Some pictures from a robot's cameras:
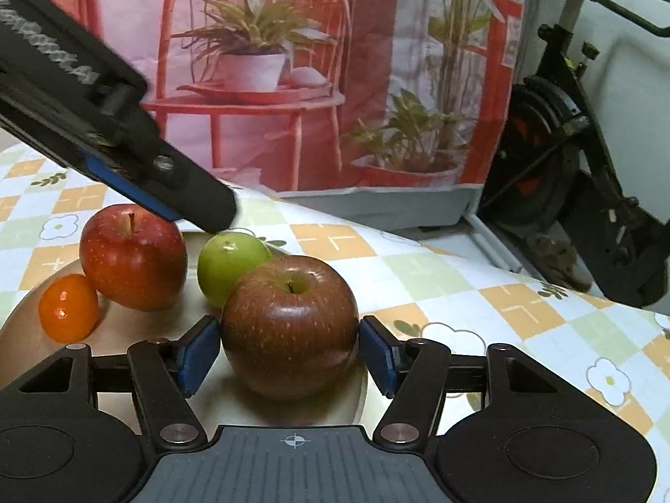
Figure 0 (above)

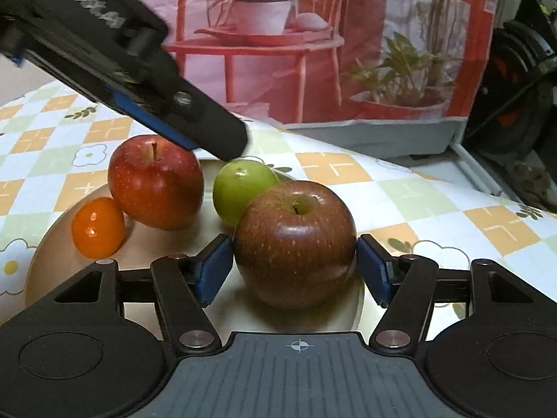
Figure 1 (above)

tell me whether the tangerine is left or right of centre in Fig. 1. Left
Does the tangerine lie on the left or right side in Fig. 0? Left
